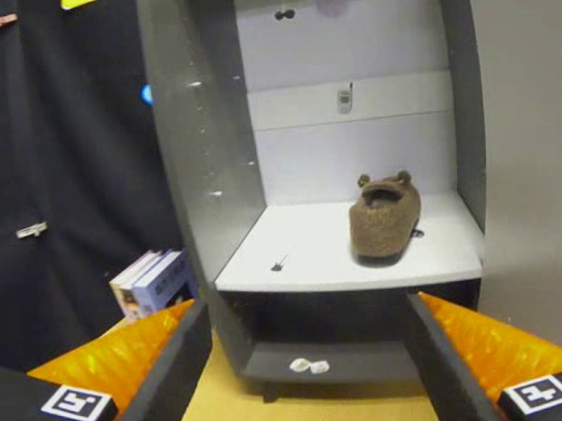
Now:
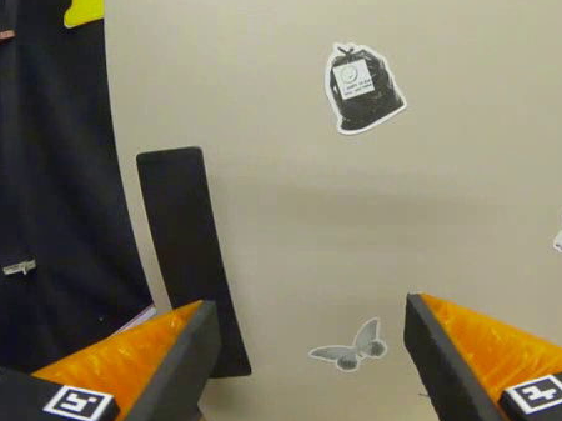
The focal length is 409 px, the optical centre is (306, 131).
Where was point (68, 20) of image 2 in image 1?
[65, 2]
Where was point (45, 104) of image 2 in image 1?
[49, 80]
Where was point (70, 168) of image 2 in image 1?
[74, 135]
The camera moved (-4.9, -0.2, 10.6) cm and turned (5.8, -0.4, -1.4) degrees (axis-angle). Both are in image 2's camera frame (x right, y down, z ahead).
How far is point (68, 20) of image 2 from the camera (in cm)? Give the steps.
In image 1: (65, 2)
Lens distortion: too large to triangulate
Depth by eye ~ 79.6 cm
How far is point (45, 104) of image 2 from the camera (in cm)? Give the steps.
In image 1: (49, 80)
Lens distortion: too large to triangulate
Depth by eye ~ 81.2 cm
